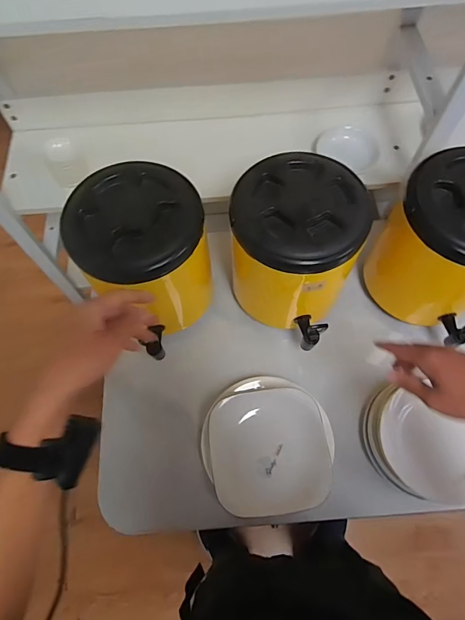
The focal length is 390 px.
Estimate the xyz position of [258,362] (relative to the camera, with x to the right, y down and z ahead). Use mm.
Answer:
(55, 112, 840)

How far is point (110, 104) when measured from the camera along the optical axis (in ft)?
3.569

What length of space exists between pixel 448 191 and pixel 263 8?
1.719ft

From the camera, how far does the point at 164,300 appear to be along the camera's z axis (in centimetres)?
77.5

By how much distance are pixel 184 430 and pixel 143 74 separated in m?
0.968

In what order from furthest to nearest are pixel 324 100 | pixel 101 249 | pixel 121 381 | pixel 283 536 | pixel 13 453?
pixel 283 536, pixel 324 100, pixel 121 381, pixel 101 249, pixel 13 453

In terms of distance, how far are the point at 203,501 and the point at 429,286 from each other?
597 millimetres

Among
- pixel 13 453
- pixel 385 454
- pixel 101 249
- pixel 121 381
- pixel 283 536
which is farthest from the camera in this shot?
pixel 283 536

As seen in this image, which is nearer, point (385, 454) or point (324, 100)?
point (385, 454)

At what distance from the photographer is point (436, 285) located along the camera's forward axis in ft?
2.409

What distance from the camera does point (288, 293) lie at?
83.2 centimetres

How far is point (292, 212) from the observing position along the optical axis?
59.2 cm

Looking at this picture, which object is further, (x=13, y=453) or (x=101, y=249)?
(x=101, y=249)

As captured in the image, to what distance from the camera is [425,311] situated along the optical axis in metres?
0.764

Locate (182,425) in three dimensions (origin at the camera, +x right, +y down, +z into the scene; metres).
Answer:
(-0.101, 0.233, 0.785)

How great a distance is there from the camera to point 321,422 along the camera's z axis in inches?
26.24

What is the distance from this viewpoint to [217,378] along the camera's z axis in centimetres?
82.5

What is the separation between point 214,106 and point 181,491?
3.466 ft

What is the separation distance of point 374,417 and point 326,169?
17.25 inches

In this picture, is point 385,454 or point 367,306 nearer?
point 385,454

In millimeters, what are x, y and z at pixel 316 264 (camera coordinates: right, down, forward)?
(128, -68, 589)

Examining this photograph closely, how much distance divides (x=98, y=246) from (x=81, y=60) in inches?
27.92

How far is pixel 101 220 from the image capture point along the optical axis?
57.8 centimetres
